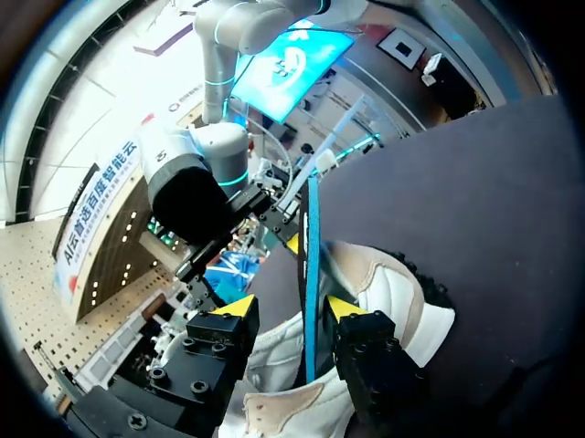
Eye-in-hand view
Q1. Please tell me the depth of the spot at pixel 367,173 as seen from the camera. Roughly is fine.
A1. 0.5 m

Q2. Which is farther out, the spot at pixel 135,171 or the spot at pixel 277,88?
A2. The spot at pixel 135,171

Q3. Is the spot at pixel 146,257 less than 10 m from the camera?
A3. Yep

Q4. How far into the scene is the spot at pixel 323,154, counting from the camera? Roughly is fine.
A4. 1.7 m

